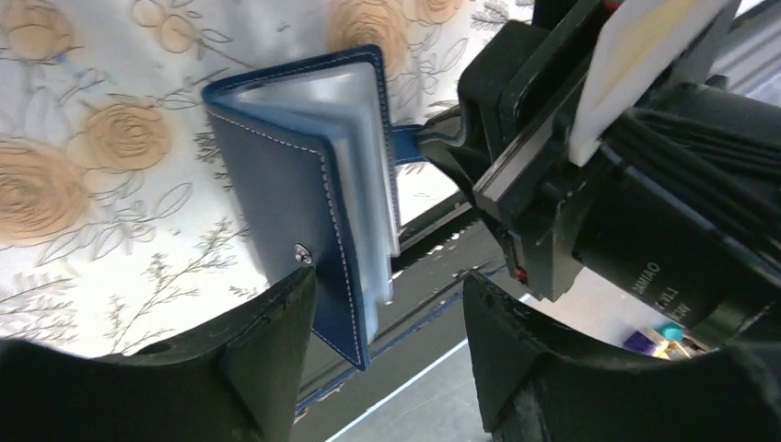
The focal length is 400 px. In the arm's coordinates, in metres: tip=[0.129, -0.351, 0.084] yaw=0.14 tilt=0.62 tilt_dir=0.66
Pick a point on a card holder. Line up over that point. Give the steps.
Card holder: at (310, 143)
Spot straight below the gripper: (312, 194)
Error right in the picture: about -0.022 m
Error up in the picture: about 0.055 m
Picture right, in the arm's axes = (cos(yaw), sin(yaw)) = (cos(0.14), sin(0.14)) = (0.990, 0.140)
Picture up, in the arm's axes = (-sin(yaw), cos(yaw)) = (-0.140, 0.990)
Move = error right * picture right + error up * picture up = -0.022 * (0.990, 0.140) + 0.055 * (-0.140, 0.990) = (-0.029, 0.051) m
Target = tip + move = (0.129, -0.351) + (-0.029, 0.051) = (0.100, -0.300) m
Length of the move = sqrt((-0.029)^2 + 0.051^2) = 0.059 m
Lined up before the move (within 0.02 m)? 0.059 >= 0.02, so no
